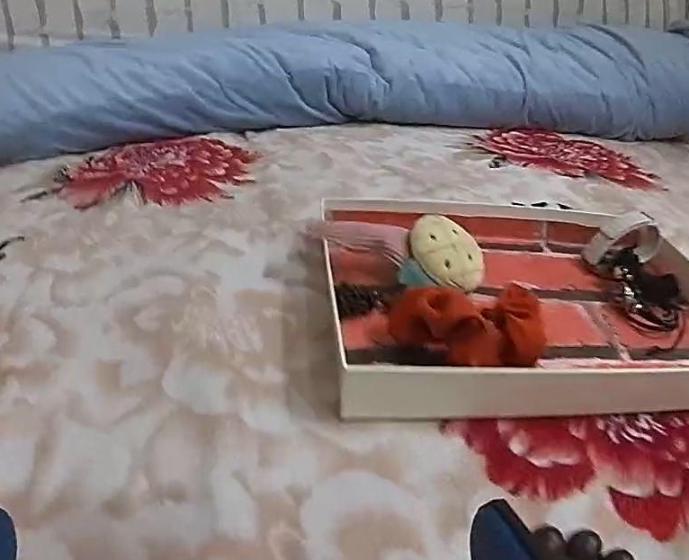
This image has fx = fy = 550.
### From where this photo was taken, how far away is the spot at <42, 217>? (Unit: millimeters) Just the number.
538

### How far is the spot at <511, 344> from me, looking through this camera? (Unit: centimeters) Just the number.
30.5

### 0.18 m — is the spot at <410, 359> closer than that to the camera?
no

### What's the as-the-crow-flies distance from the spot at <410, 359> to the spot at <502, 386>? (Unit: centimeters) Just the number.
7.0

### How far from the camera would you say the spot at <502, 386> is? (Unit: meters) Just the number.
0.281

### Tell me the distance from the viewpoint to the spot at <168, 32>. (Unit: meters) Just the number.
1.094

